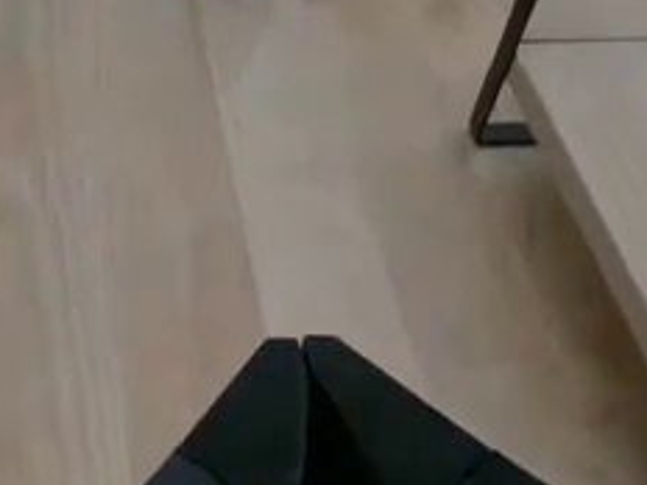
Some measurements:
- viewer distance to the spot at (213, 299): 297 mm.
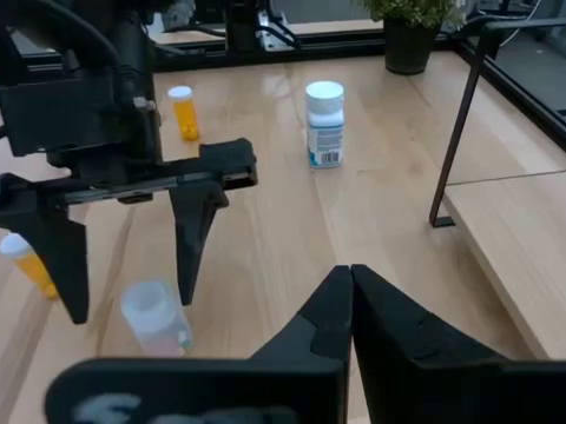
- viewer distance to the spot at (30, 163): 467 mm.
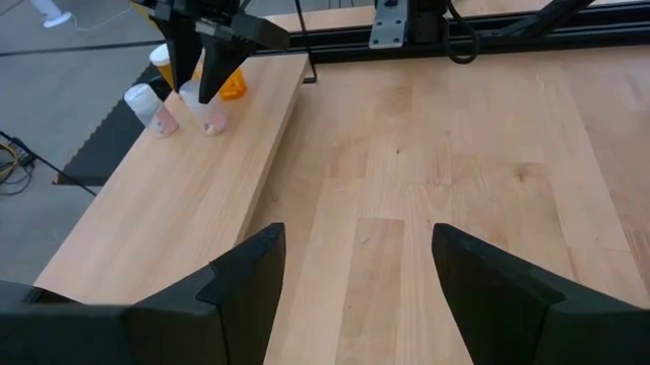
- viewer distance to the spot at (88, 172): 1817 mm.
